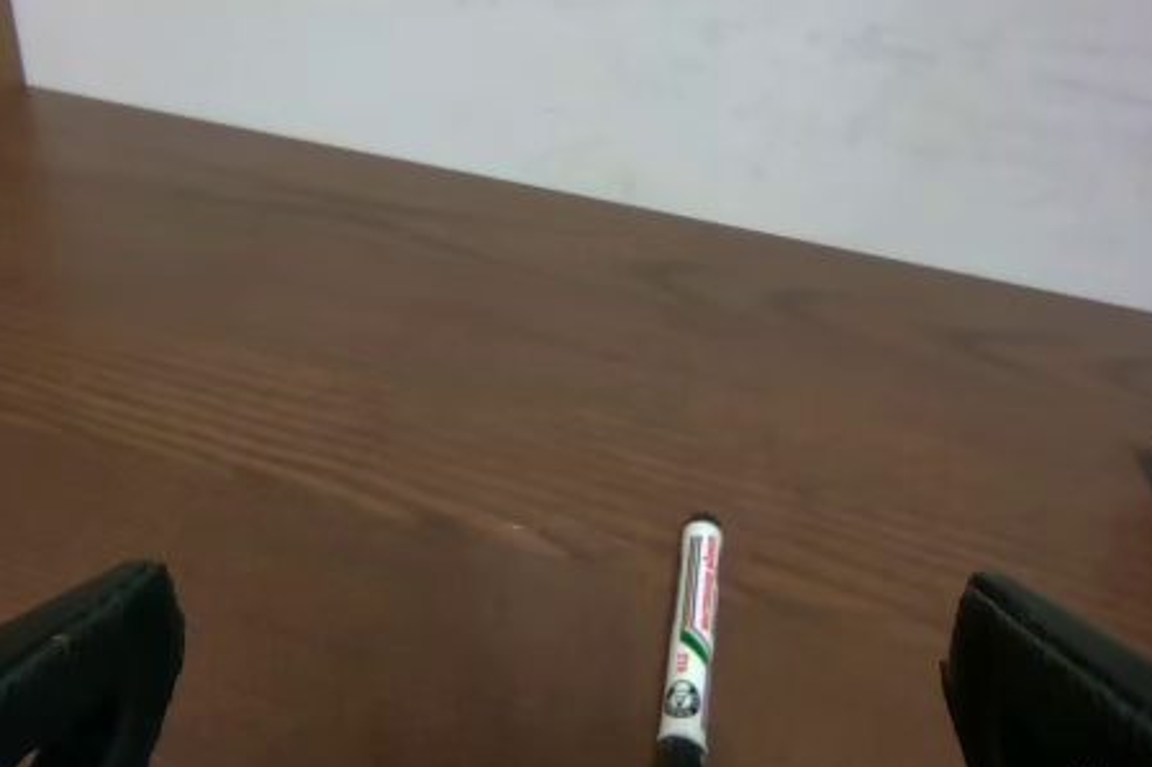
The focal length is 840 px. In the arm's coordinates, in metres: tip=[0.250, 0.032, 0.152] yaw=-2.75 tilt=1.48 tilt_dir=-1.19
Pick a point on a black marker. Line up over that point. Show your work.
Black marker: at (683, 729)
Going straight down, the gripper lands: below the picture
Offset right in the picture ≈ 0.059 m
Offset up in the picture ≈ 0.087 m
Picture right, in the arm's axes = (cos(yaw), sin(yaw)) = (cos(-2.75), sin(-2.75)) = (-0.924, -0.382)
Picture up, in the arm's axes = (-sin(yaw), cos(yaw)) = (0.382, -0.924)
Move = offset right × picture right + offset up × picture up = 0.059 × (-0.924, -0.382) + 0.087 × (0.382, -0.924) = (-0.021, -0.103) m
Target = tip + move = (0.250, 0.032) + (-0.021, -0.103) = (0.229, -0.071) m
Length of the move = √((-0.021)² + (-0.103)²) = 0.105 m
Lined up already (within 0.02 m)? 0.105 ≥ 0.02, so no
